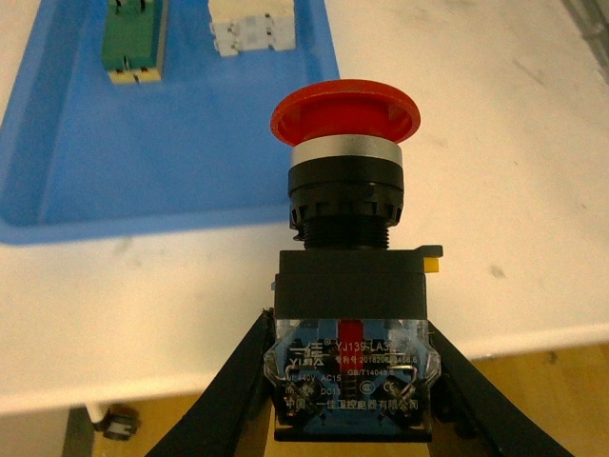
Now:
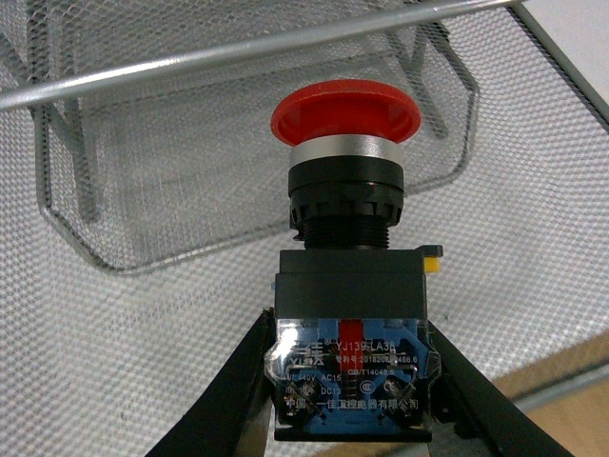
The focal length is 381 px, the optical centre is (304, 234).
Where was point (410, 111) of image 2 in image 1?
on the gripper
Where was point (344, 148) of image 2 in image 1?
moved
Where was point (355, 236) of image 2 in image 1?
moved
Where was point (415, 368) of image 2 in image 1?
on the gripper
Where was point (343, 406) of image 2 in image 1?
moved
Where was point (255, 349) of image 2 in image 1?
on the gripper
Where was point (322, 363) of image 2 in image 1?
moved
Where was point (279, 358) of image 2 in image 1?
moved
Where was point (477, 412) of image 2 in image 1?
on the gripper
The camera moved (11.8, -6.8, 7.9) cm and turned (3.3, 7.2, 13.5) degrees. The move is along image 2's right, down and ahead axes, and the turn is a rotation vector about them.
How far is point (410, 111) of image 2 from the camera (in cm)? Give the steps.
In image 1: it moves with the camera, so can't triangulate
Depth ≈ 8.7 cm
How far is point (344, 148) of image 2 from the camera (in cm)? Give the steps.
In image 1: it moved, so can't triangulate
Depth ≈ 8.4 cm
